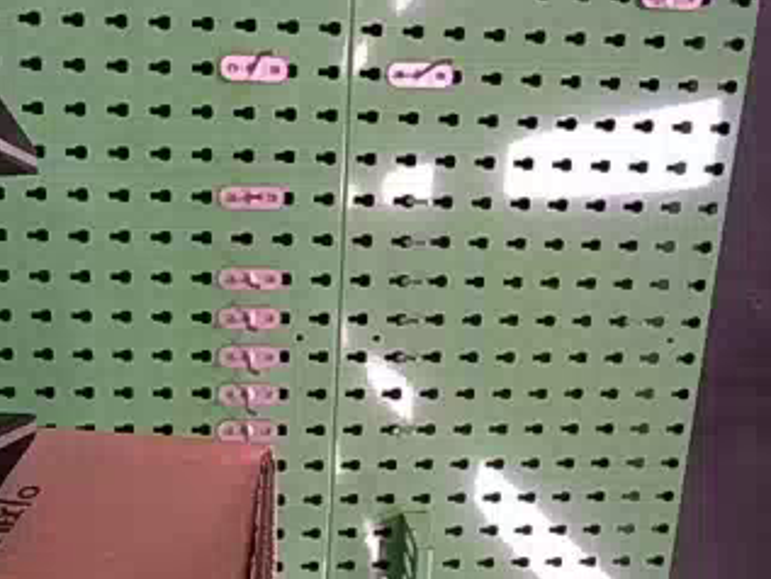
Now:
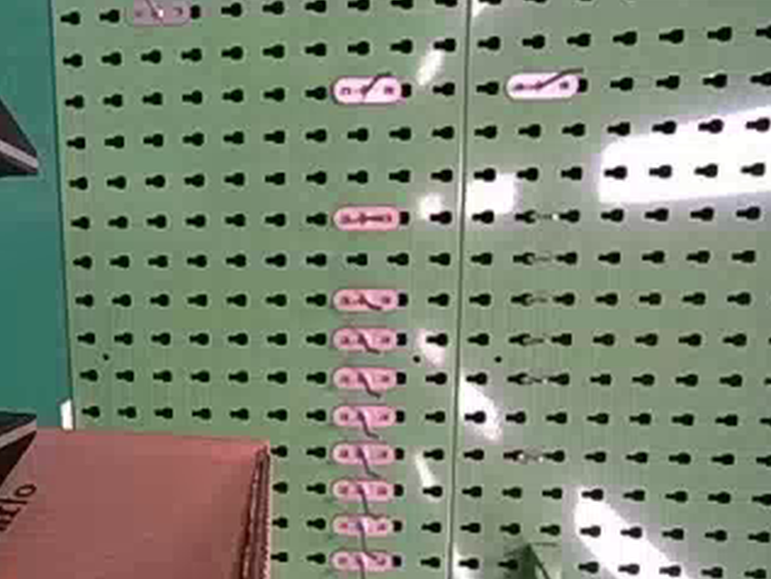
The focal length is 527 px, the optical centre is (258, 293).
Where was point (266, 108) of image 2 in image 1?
[151, 80]
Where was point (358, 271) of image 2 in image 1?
[243, 250]
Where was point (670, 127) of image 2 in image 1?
[532, 122]
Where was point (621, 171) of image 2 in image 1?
[489, 161]
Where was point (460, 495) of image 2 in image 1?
[340, 468]
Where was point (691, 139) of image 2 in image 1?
[549, 135]
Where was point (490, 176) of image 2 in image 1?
[370, 160]
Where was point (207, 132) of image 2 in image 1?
[90, 102]
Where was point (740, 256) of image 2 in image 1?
[588, 245]
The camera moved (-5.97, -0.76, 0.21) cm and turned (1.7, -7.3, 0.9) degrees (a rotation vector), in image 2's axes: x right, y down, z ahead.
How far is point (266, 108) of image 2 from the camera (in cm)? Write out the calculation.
In image 1: (151, 80)
Lens distortion: small
Corrected for the turn = (151, 80) rotated by (-1.7, 7.3, -0.9) degrees = (217, 103)
Shift in x = 217 - 266 = -49 px
Pixels from centre = 217 - 258 = -41 px
Depth = (focal length · move right - pixels from centre · move ahead) / shift = (527 · (-5.97) - (-41) · 0.21) / (-49) = (-3146.19 - (-8.61)) / (-49) = -3137.58 / (-49) = 64.0 cm
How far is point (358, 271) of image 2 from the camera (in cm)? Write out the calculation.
In image 1: (243, 250)
Lens distortion: small
Corrected for the turn = (243, 250) rotated by (-1.7, 7.3, -0.9) degrees = (310, 265)
Shift in x = 310 - 358 = -48 px
Pixels from centre = 310 - 258 = 52 px
Depth = (focal length · move right - pixels from centre · move ahead) / shift = (527 · (-5.97) - 52 · 0.21) / (-48) = (-3146.19 - 10.92) / (-48) = -3157.11 / (-48) = 65.8 cm
